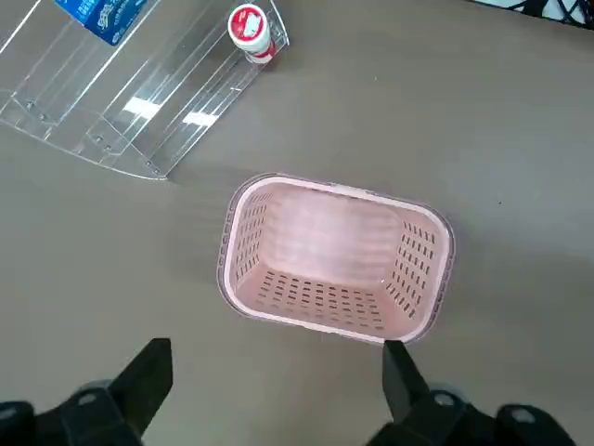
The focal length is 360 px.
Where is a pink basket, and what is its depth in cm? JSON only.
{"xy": [345, 260], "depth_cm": 64.7}
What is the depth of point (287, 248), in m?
0.647
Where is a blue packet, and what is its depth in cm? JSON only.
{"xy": [108, 19], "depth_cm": 38.1}
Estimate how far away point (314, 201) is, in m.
0.628
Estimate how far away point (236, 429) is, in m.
0.715
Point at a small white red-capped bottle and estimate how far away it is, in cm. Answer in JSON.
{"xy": [248, 27], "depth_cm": 48.2}
